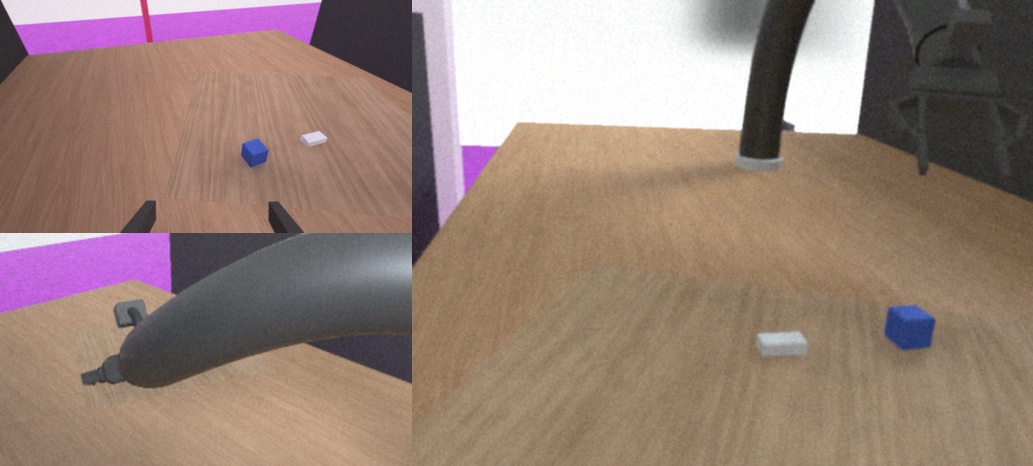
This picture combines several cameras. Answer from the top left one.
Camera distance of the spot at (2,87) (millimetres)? Somewhere near 519mm.
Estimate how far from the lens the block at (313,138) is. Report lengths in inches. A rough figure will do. About 14in.
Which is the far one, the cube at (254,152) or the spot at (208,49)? The spot at (208,49) sits farther back.
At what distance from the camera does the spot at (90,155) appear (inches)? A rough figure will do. It's about 13in away.
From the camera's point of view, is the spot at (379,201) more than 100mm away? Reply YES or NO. YES.
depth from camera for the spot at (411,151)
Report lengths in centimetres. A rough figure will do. The depth is 34cm.
